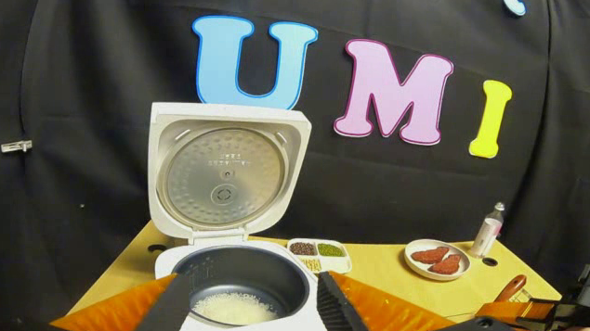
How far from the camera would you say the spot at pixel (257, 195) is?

19.5in

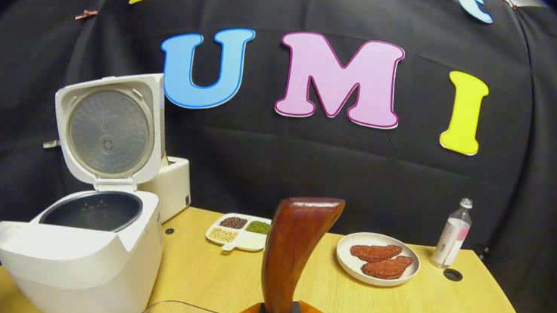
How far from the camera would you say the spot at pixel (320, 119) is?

26.7in

